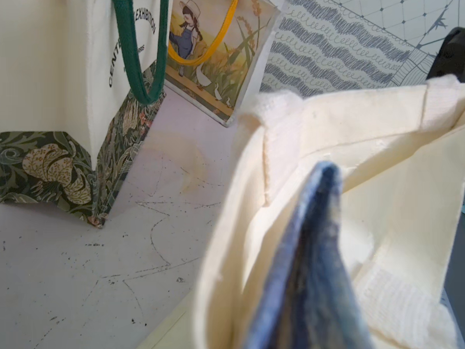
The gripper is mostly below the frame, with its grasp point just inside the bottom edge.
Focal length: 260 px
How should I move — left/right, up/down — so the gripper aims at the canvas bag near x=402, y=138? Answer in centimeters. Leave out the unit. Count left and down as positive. (-10.5, -3.7)
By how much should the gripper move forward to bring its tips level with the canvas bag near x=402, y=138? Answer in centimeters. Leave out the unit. 9.9
